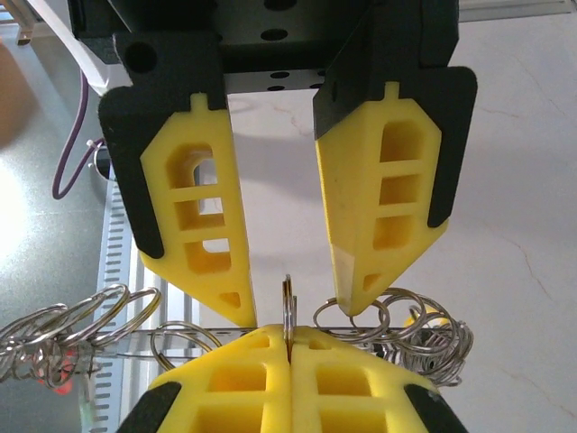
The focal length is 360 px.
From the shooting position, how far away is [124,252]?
17.89 inches

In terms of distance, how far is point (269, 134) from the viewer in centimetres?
52.1

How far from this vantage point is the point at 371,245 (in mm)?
93

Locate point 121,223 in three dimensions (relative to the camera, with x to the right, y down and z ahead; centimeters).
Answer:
(-22.0, 0.9, 47.0)

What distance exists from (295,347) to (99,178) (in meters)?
0.503

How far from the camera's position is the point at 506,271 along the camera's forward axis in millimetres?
438

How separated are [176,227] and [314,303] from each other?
1.188ft

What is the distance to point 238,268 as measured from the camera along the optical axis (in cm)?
8.9

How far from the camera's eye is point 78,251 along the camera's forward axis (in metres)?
0.455

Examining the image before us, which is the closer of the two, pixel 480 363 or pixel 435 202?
pixel 435 202

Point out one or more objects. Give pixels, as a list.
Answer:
- keyring (288, 302)

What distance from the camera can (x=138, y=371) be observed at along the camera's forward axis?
398 mm

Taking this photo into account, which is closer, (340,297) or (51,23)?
(340,297)

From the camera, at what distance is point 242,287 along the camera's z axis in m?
0.092

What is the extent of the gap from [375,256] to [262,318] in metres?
0.348

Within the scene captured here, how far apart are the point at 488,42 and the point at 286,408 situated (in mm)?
708

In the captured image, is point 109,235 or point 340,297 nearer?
point 340,297

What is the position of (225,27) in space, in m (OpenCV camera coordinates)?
(-0.013, -0.042, 0.078)
